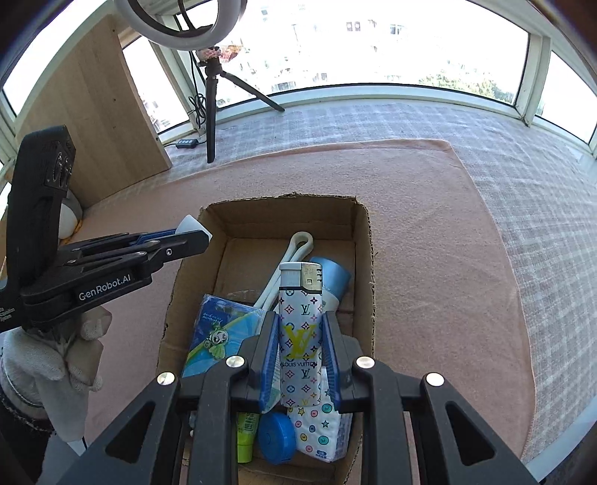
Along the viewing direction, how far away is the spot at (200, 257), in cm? 22.9 cm
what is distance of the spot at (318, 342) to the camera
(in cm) 11.7 cm
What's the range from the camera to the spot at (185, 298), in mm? 205 mm
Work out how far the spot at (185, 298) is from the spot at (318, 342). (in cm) 15.1 cm
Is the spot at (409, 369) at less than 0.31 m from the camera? yes
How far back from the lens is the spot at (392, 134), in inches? 13.2 in
